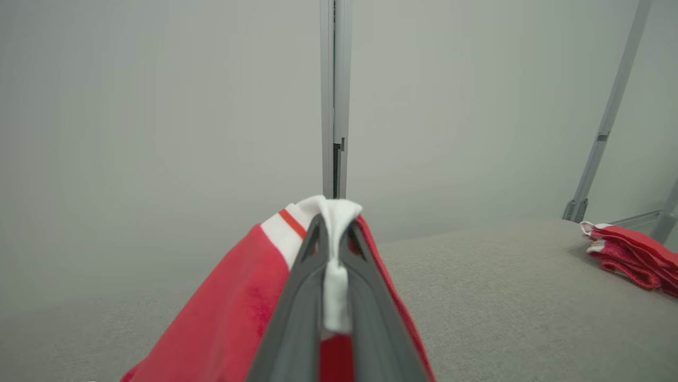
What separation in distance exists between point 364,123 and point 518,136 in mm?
527

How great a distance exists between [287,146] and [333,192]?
186 millimetres

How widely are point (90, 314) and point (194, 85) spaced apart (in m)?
0.441

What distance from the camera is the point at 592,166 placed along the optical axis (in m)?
0.941

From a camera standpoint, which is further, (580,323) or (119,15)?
(119,15)

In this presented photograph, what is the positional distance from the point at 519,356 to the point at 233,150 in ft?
2.007

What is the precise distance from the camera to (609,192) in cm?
103.7

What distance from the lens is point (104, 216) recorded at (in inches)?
22.42

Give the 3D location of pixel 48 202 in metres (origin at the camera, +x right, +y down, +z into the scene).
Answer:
(-0.620, 0.000, 0.525)

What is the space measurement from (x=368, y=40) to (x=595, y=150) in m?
0.957

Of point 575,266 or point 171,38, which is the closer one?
point 575,266

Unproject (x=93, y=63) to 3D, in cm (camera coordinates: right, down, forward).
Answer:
(-46.2, -26.2, 46.4)

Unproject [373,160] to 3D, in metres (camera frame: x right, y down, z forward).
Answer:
(0.095, -0.116, 0.715)

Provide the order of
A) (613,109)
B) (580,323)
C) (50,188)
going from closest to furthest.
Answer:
(580,323) < (50,188) < (613,109)

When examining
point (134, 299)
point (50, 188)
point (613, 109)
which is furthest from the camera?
point (613, 109)

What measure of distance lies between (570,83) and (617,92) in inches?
9.32

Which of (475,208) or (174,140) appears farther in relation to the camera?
(475,208)

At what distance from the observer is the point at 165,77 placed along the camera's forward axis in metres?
0.509

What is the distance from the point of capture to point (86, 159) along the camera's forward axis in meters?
0.518

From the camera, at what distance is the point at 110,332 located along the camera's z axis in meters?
0.285

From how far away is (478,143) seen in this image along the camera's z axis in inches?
30.93

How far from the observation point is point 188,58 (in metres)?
0.508

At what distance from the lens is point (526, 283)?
35.2cm
